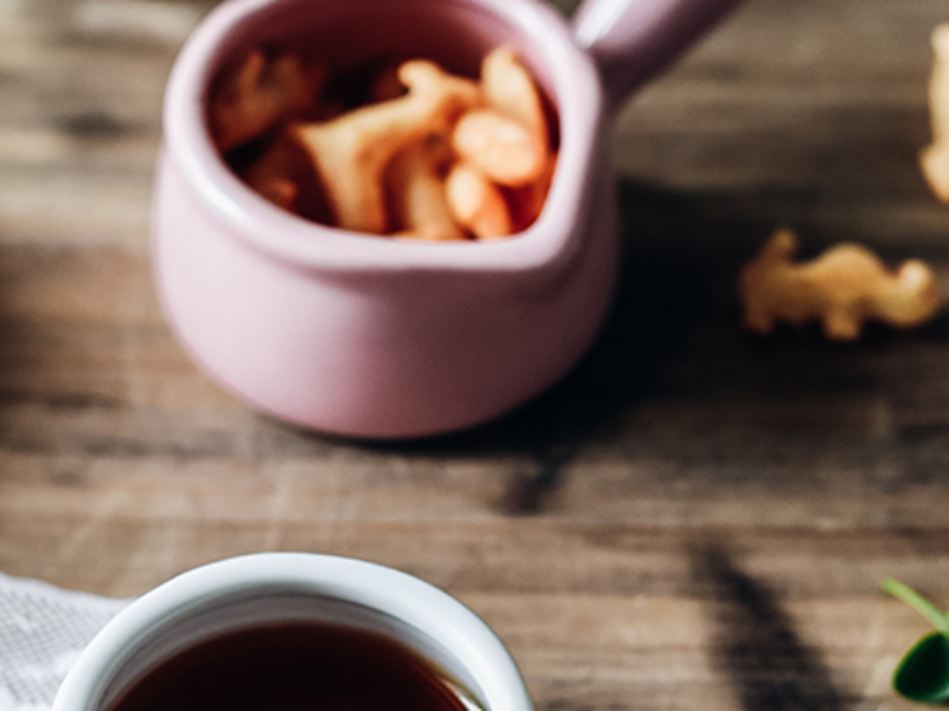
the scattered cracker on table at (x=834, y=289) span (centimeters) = 2.8
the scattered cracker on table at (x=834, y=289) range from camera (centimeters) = 43.5
